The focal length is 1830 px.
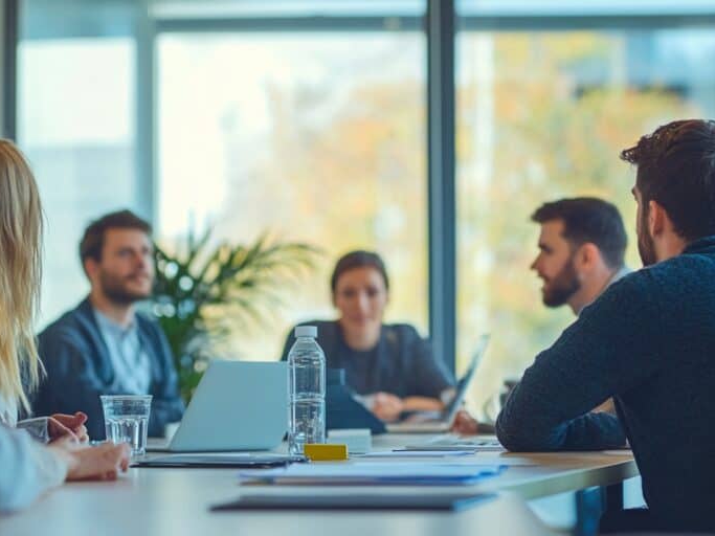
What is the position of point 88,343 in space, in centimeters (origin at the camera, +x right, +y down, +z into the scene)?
(-101, 29, 689)

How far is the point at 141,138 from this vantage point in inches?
349

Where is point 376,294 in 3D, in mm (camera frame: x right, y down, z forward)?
(78, 110, 7541)

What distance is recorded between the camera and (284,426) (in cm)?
412

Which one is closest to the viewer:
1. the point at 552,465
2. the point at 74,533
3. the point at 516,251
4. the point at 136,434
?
the point at 74,533

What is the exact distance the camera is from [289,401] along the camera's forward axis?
4001mm

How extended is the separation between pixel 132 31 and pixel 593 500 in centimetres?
542

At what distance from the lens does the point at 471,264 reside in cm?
847

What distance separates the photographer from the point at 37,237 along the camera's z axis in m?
3.46

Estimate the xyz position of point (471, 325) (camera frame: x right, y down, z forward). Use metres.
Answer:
(0.53, 0.26, 8.46)

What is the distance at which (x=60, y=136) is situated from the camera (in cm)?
900

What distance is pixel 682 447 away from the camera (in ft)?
10.6

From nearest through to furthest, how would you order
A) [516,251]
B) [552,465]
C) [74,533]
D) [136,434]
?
[74,533], [552,465], [136,434], [516,251]

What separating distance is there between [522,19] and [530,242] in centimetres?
104

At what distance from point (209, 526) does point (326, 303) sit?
6371 mm

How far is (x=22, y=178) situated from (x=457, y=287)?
5168 mm

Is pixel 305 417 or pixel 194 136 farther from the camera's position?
pixel 194 136

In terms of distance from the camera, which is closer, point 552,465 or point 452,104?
point 552,465

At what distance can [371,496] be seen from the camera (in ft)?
8.09

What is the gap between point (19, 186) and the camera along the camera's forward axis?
3419mm

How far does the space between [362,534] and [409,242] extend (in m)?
6.49

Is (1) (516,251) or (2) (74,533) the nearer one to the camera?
(2) (74,533)

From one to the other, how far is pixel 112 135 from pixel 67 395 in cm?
272
